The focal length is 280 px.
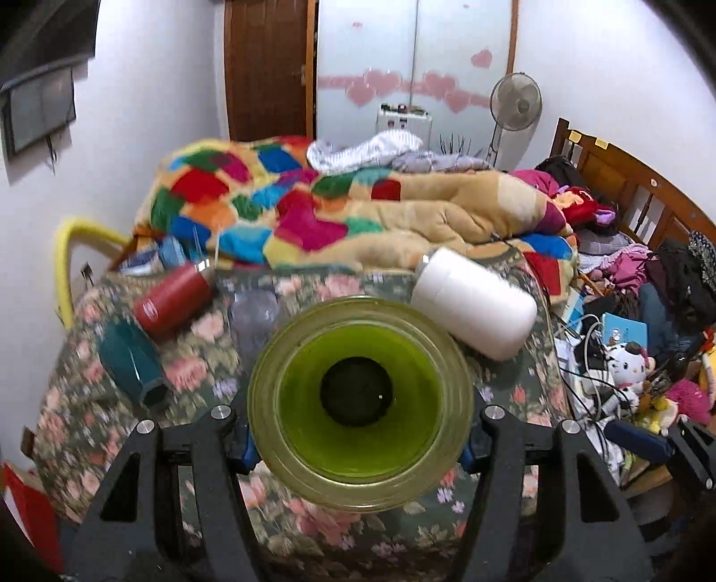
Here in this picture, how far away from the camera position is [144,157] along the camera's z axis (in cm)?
119.9

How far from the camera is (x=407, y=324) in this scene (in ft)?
0.287

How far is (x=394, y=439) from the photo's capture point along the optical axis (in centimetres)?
7.8

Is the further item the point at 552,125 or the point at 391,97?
the point at 391,97

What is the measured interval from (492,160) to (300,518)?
2.158 m

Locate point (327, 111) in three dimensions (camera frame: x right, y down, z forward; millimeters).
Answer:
(-234, -1333, 1759)

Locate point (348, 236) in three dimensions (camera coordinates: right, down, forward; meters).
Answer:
(-0.023, -0.118, 0.619)

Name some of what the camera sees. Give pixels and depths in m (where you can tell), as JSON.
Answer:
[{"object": "clear cup", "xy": [255, 315]}, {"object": "green cup", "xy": [360, 405], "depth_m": 0.084}, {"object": "red bottle", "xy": [172, 299], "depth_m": 0.287}, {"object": "teal cup", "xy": [131, 362], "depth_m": 0.206}]

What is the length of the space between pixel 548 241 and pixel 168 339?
844 mm

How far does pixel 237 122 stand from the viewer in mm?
2220

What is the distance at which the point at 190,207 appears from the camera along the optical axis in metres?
0.587

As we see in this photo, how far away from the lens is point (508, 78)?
112.1 cm

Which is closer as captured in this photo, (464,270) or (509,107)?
(464,270)

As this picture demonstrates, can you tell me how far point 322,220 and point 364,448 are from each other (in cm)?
62.0

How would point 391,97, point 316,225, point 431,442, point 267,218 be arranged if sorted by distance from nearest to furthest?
point 431,442 < point 316,225 < point 267,218 < point 391,97

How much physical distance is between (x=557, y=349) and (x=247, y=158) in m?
1.068

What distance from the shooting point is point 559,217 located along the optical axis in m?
0.621

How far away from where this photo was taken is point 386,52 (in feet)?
4.695
